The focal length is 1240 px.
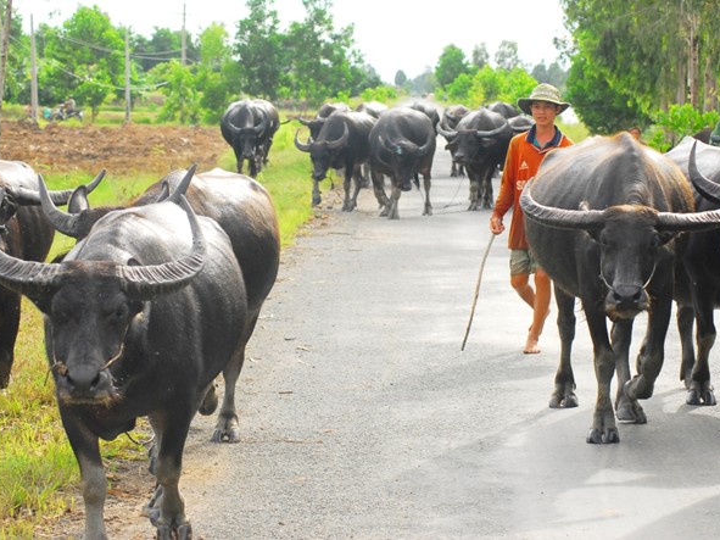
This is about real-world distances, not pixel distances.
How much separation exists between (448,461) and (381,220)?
546 inches

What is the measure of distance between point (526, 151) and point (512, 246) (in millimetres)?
786

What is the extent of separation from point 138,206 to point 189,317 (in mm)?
1200

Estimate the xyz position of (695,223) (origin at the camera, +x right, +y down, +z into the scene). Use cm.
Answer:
(193, -27, 713)

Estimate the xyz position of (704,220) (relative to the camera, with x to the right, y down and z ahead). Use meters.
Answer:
(1.99, -0.29, 7.16)

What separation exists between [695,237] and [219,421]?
132 inches

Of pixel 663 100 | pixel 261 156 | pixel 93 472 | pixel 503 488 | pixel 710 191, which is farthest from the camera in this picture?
pixel 663 100

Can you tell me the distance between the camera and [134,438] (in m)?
7.56

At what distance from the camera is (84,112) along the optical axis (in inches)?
2837

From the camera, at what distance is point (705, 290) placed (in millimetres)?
8299

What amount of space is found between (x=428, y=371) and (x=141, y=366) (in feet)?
14.2

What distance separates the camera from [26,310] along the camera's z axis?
1238 cm

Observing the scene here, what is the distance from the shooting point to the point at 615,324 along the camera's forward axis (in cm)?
774

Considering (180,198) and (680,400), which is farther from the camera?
(680,400)

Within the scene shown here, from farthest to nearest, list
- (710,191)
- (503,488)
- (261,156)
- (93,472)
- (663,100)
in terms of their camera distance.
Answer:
(663,100)
(261,156)
(710,191)
(503,488)
(93,472)

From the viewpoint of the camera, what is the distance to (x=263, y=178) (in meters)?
27.8

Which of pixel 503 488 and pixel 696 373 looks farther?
pixel 696 373

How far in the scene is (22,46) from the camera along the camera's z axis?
2699 inches

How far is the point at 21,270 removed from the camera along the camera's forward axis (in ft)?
16.9

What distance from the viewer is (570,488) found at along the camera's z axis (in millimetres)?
6505

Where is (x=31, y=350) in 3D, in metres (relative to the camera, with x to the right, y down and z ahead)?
(-2.66, 0.65, 9.98)

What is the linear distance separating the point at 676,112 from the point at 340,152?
6111 millimetres

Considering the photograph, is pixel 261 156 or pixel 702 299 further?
pixel 261 156
